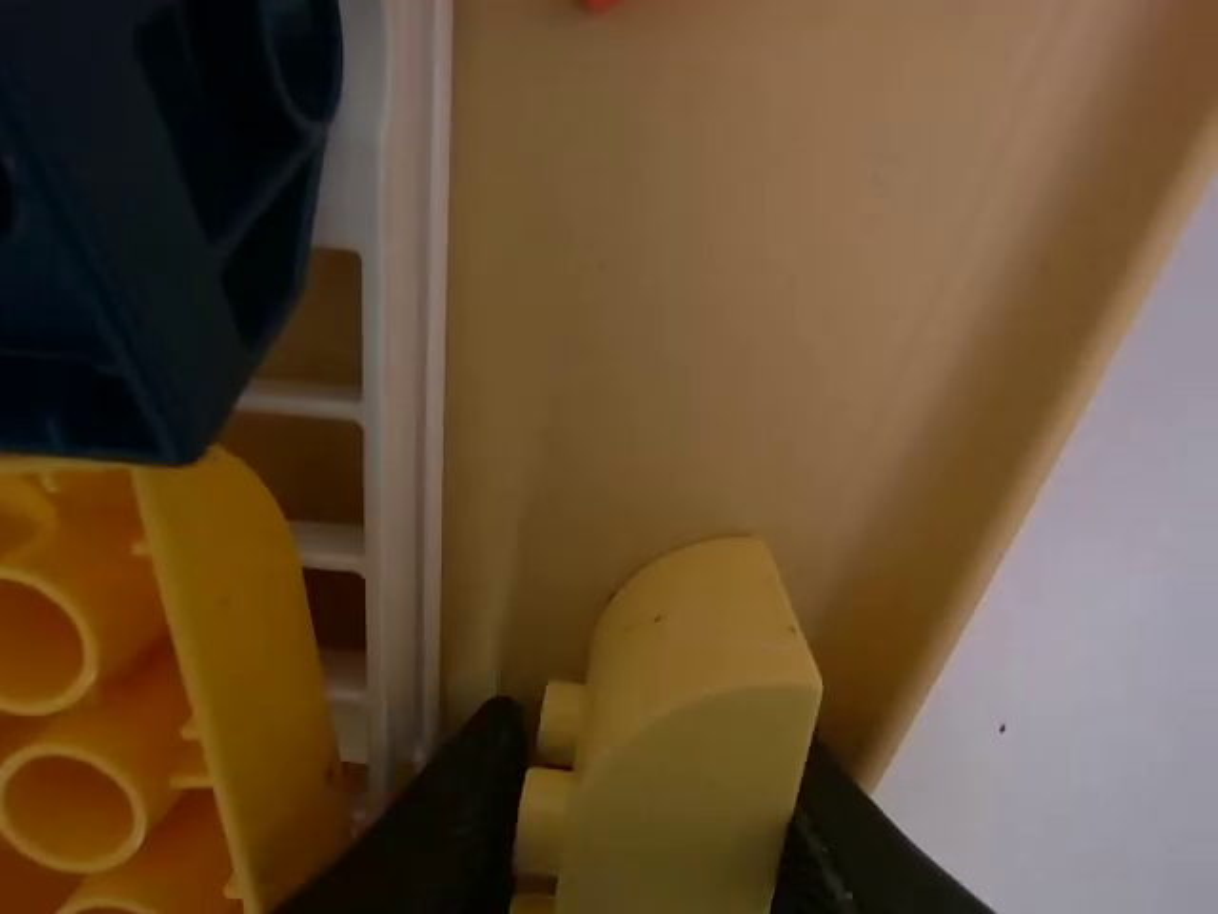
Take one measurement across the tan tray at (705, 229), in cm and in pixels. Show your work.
True span ~ 7.2 cm
Edge pixels: (448, 384), (1087, 396)
Span in the image = sqrt((1087 - 448)**2 + (396 - 384)**2) = 639 px
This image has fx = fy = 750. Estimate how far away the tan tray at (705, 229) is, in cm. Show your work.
Distance from the camera = focal length * true span / span in the image = 750 * 7.2 / 639 = 8.5 cm
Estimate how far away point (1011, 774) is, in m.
0.101
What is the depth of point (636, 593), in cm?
8.7
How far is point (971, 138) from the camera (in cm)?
7.6
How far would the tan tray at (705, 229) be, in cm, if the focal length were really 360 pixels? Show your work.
Distance from the camera = focal length * true span / span in the image = 360 * 7.2 / 639 = 4.1 cm
